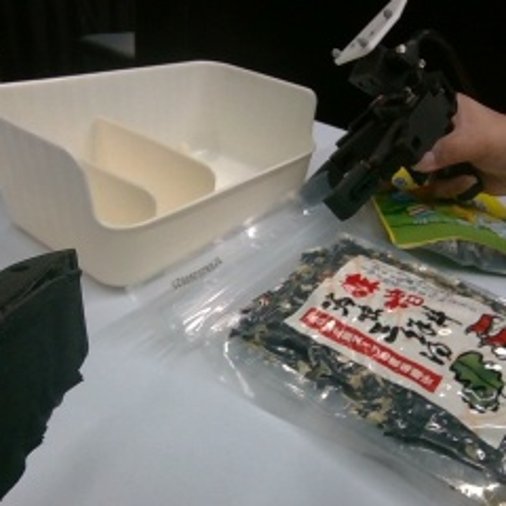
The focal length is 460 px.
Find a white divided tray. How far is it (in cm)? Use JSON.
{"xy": [146, 154], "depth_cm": 33.3}
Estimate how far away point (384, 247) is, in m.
0.363
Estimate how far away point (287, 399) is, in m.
0.231
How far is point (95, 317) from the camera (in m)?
0.262
